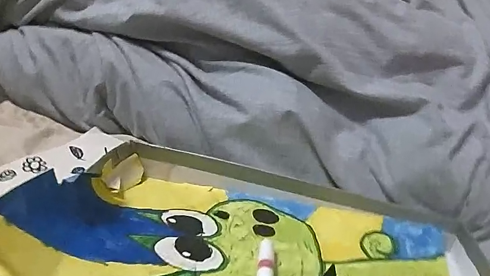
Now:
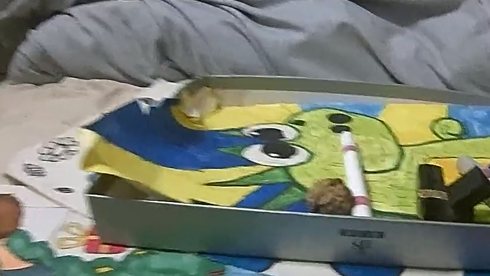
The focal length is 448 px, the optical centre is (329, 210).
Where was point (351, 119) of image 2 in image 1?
[278, 219]
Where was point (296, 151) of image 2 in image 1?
[211, 253]
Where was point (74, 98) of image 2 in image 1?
[7, 128]
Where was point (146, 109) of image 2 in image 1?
[60, 181]
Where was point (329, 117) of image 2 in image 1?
[255, 214]
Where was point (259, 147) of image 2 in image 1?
[173, 241]
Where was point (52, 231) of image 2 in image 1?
out of view
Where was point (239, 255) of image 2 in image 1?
out of view
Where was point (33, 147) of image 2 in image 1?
out of view
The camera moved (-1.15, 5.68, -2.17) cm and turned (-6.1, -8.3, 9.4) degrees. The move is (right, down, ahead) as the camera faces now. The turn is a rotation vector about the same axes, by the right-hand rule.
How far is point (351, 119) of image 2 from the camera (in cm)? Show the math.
In image 1: (278, 219)
Lens distortion: small
With the camera's turn undone = (278, 219) rotated by (6.1, 8.3, -9.4) degrees = (341, 174)
Parallax in y = 174 - 119 = 55 px
Pixels from centre = 174 - 210 = -36 px
Depth = (focal length · move down - pixels from centre · move ahead) / parallax = (448 · 5.68 - (-36) · (-2.17)) / 55 = (2544.64 - 78.12) / 55 = 2466.52 / 55 = 44.8 cm
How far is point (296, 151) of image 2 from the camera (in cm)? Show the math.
In image 1: (211, 253)
Lens distortion: small
With the camera's turn undone = (211, 253) rotated by (6.1, 8.3, -9.4) degrees = (283, 218)
Parallax in y = 218 - 151 = 67 px
Pixels from centre = 218 - 210 = 8 px
Depth = (focal length · move down - pixels from centre · move ahead) / parallax = (448 · 5.68 - 8 · (-2.17)) / 67 = (2544.64 - (-17.36)) / 67 = 2562 / 67 = 38.2 cm
